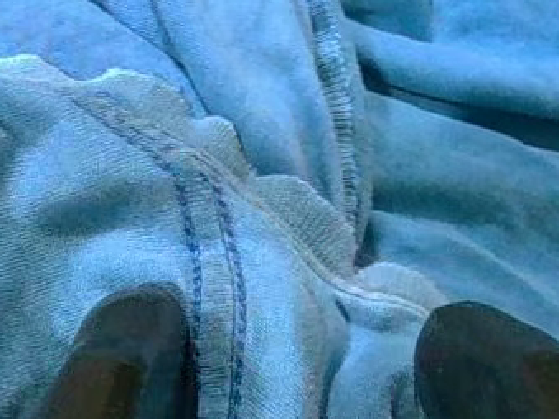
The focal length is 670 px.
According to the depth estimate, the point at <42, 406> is 6.7 cm from the camera.
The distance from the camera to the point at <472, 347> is 8.6 cm.
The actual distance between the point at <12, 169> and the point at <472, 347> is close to 7.3 cm.
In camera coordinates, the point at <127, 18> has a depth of 14.9 cm.
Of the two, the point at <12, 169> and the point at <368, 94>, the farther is the point at <368, 94>.
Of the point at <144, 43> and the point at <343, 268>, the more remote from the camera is the point at <144, 43>.
